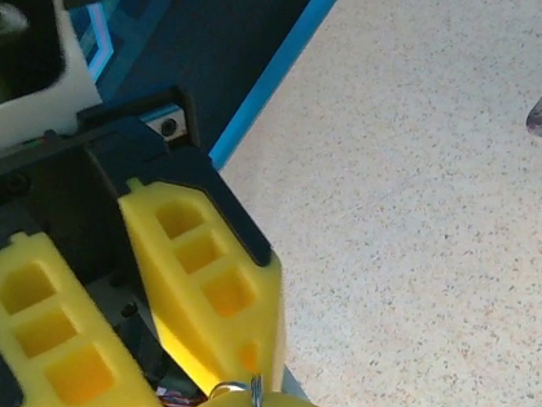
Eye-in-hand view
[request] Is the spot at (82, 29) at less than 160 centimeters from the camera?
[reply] Yes.
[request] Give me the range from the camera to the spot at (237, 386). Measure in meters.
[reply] Approximately 0.099 meters.
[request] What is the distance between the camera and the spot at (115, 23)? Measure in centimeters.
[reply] Approximately 69.0 centimeters.
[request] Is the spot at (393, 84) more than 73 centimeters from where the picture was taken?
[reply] No.
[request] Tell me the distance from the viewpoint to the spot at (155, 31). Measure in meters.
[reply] Approximately 0.718 meters.
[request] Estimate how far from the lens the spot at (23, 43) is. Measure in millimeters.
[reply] Approximately 110 millimeters.
